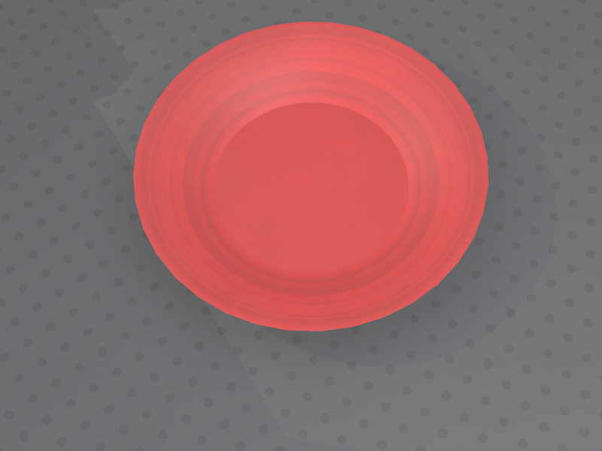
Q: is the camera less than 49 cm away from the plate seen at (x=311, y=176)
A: no
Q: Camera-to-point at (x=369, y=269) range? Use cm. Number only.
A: 59.1
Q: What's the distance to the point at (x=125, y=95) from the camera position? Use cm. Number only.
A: 64.9
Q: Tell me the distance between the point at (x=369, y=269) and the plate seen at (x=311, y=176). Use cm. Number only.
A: 6.3
